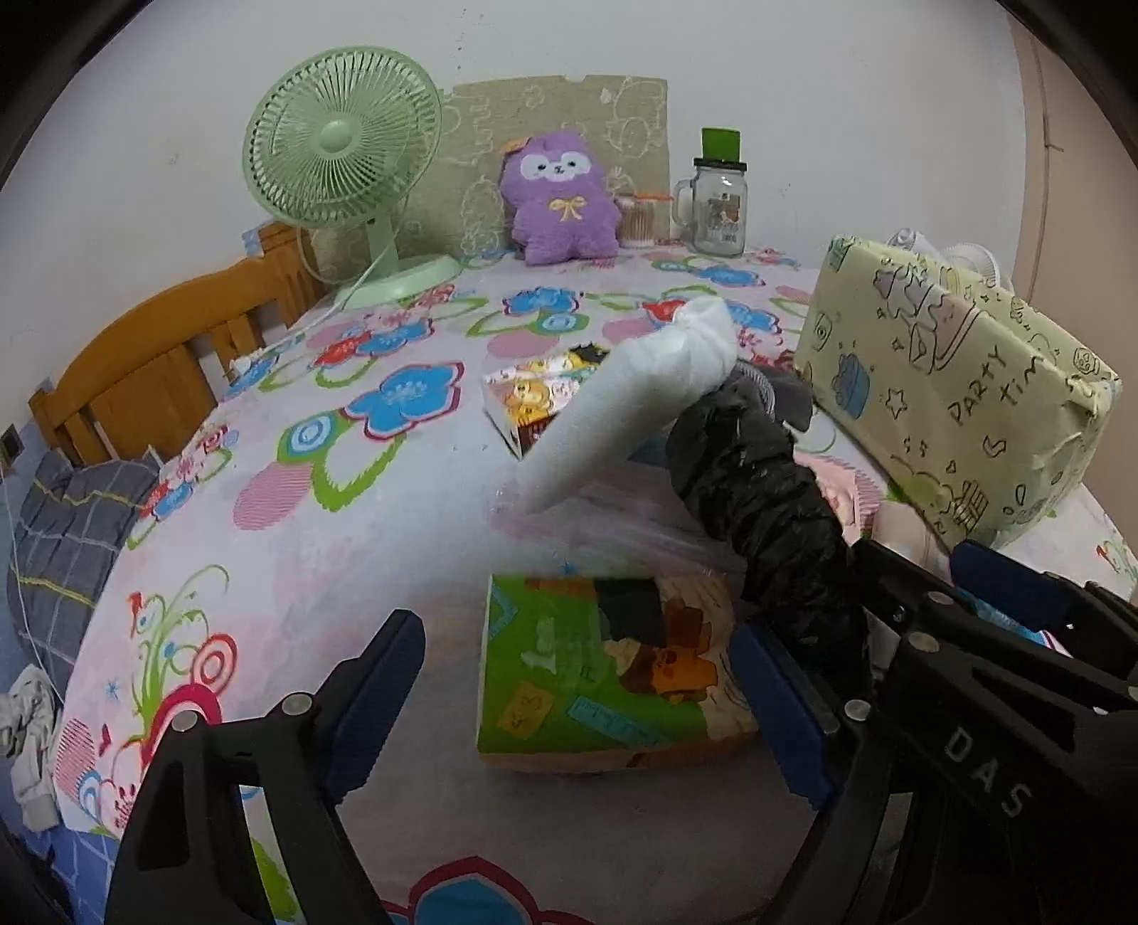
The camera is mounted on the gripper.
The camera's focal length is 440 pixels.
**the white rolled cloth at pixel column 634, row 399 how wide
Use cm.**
2.5

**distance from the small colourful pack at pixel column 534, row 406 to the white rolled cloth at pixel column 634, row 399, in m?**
0.089

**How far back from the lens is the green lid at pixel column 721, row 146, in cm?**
40.1

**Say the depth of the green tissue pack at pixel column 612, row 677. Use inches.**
3.9

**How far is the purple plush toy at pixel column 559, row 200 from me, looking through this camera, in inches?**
17.4

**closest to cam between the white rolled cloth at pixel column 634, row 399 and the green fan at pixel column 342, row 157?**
white rolled cloth

